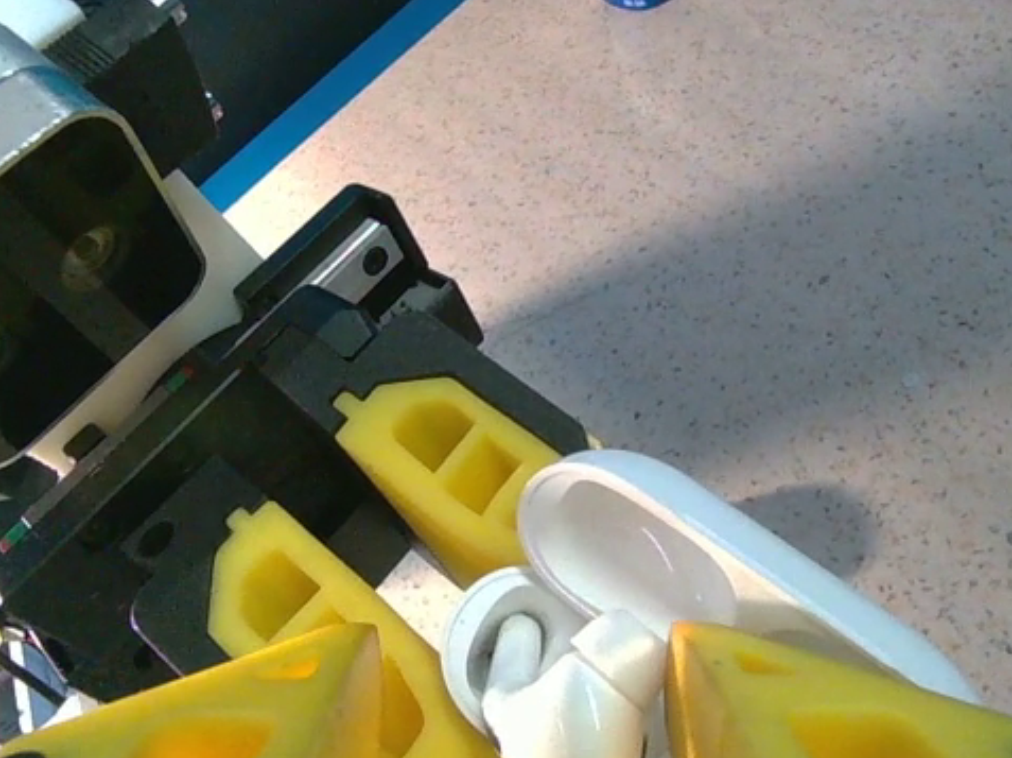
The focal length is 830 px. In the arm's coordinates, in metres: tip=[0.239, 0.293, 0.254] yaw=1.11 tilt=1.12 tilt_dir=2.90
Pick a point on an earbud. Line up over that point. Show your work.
Earbud: at (571, 710)
Spot straight below the gripper: (530, 670)
Gap right in the image: about 0.005 m
Gap up in the image: about -0.004 m
Image right, in the arm's axes = (cos(yaw), sin(yaw)) = (cos(1.11), sin(1.11)) = (0.445, 0.896)
Image up, in the arm's axes = (-sin(yaw), cos(yaw)) = (-0.896, 0.445)
Move = gap right * image right + gap up * image up = 0.005 * (0.445, 0.896) + (-0.004) * (-0.896, 0.445) = (0.006, 0.003) m
Target = tip + move = (0.239, 0.293) + (0.006, 0.003) = (0.245, 0.296) m
Length of the move = sqrt(0.006^2 + 0.003^2) = 0.007 m
Lined up already (within 0.02 m)? 0.007 < 0.02, so yes
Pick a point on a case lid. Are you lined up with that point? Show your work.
Case lid: at (646, 550)
Spot straight below the gripper: (530, 670)
Gap right in the image: about 0.014 m
Gap up in the image: about 0.014 m
Image right, in the arm's axes = (cos(yaw), sin(yaw)) = (cos(1.11), sin(1.11)) = (0.445, 0.896)
Image up, in the arm's axes = (-sin(yaw), cos(yaw)) = (-0.896, 0.445)
Move = gap right * image right + gap up * image up = 0.014 * (0.445, 0.896) + 0.014 * (-0.896, 0.445) = (-0.006, 0.019) m
Target = tip + move = (0.239, 0.293) + (-0.006, 0.019) = (0.233, 0.312) m
Length of the move = sqrt((-0.006)^2 + 0.019^2) = 0.01992 m
Lined up (within 0.02 m)? 0.01992 < 0.02, so yes
